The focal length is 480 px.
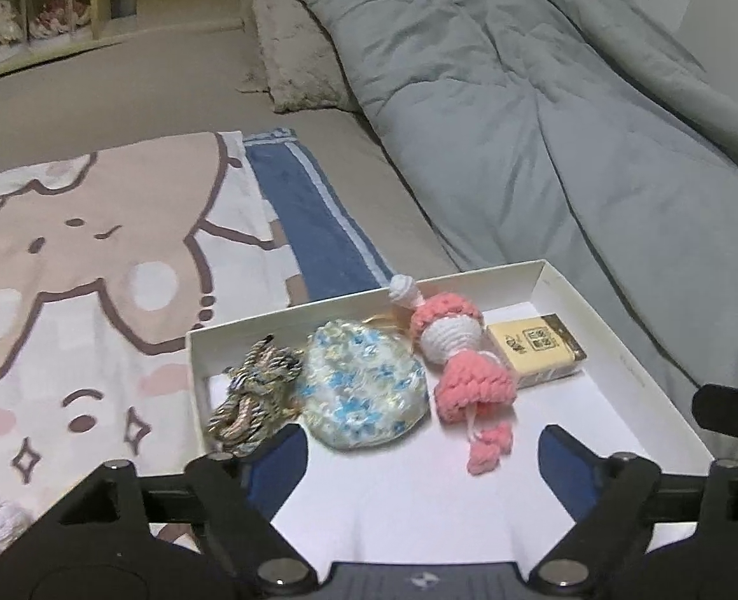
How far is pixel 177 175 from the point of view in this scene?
506mm

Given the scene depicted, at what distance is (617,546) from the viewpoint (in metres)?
0.060

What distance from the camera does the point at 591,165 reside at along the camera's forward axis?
0.422 metres

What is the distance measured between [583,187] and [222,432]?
37.9cm

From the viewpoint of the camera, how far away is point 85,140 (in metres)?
0.584

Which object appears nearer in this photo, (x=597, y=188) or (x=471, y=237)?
(x=597, y=188)

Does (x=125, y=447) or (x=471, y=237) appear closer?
(x=125, y=447)

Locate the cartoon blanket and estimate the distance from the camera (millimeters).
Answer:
(75, 265), 404 millimeters

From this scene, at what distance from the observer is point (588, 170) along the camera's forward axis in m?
0.420

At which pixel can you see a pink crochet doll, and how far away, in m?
(463,368), 0.318 m

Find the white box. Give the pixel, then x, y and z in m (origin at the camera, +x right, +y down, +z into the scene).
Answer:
(604, 334), at (0.196, 0.028, 0.361)

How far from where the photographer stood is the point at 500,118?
20.33 inches

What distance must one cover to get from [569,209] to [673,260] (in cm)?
11.9

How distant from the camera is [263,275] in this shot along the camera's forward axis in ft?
1.353

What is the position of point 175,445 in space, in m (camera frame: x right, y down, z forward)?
(-0.134, 0.096, 0.293)

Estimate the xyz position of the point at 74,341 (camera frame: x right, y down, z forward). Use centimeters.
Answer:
(-25.1, 3.2, 34.5)

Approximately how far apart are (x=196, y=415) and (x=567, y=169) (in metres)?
0.399

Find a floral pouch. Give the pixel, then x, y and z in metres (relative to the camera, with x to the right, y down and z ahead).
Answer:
[364,393], at (-0.003, 0.063, 0.316)

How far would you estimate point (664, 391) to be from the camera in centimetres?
31.8

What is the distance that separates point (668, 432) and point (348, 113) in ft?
2.159

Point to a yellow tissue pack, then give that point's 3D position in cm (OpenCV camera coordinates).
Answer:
(536,352), at (13.3, 4.1, 35.9)

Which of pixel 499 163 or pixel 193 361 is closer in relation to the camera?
pixel 193 361
